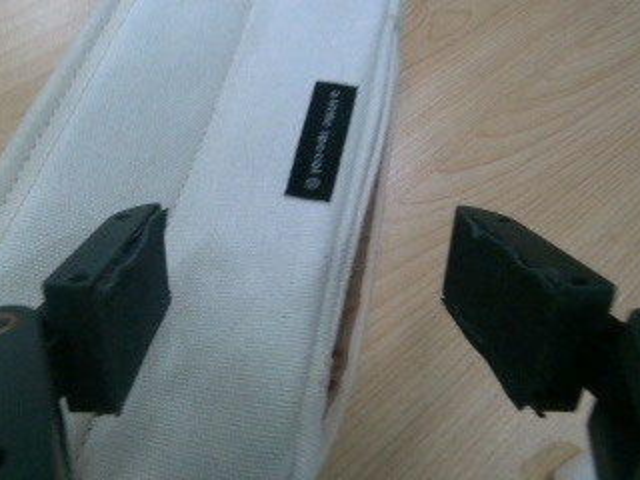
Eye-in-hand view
Question: Give a pixel on the small black label, and its distance along the optical axis in m.
Answer: <321, 141>, 0.170 metres

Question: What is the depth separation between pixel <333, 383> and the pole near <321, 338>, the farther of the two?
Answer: I'd need a view that shows the pole, and this one doesn't.

